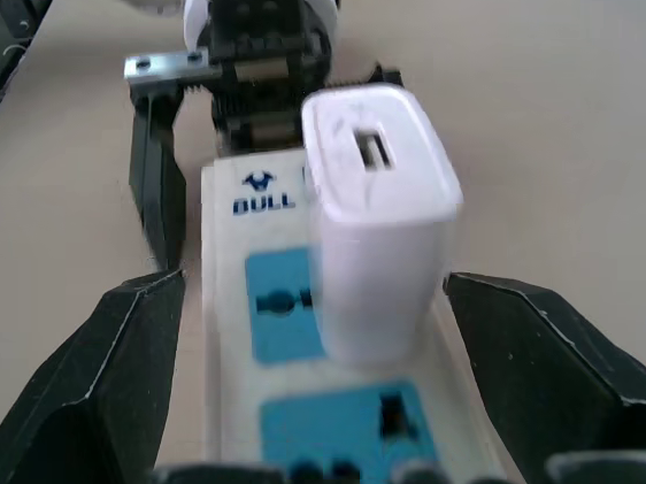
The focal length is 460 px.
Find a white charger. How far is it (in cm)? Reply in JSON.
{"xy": [384, 191], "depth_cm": 8.2}
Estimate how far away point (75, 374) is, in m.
0.060
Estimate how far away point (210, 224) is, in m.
0.147
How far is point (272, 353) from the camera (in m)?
0.110
